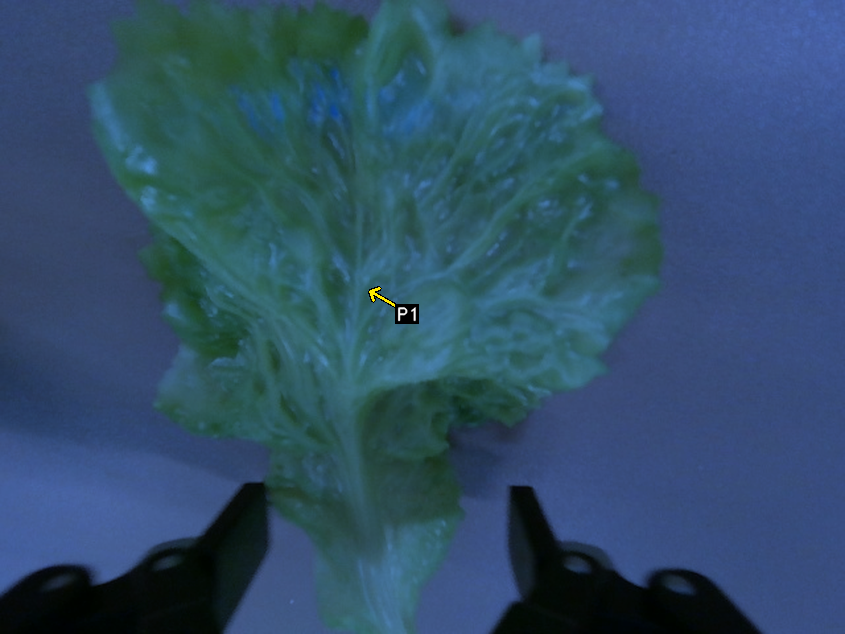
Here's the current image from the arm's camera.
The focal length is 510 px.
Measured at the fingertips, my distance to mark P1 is 8.7 centimeters.
